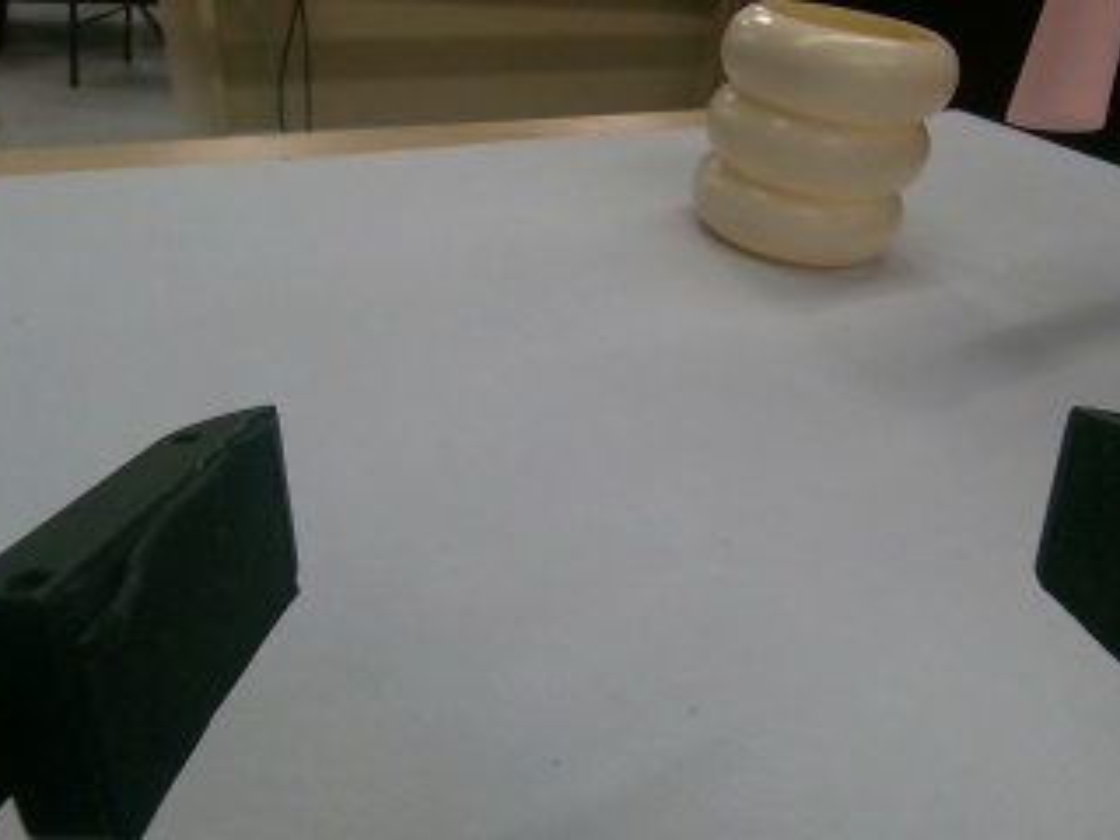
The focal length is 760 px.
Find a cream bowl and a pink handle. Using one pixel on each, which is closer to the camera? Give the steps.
Cream bowl: pixel (845, 64), depth ≈ 30.0 cm
Pink handle: pixel (1062, 96), depth ≈ 26.0 cm
Comparison: 26.0 < 30.0
Closer: pink handle
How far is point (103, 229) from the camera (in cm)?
30.2
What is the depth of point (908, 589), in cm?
19.9
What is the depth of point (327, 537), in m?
0.189
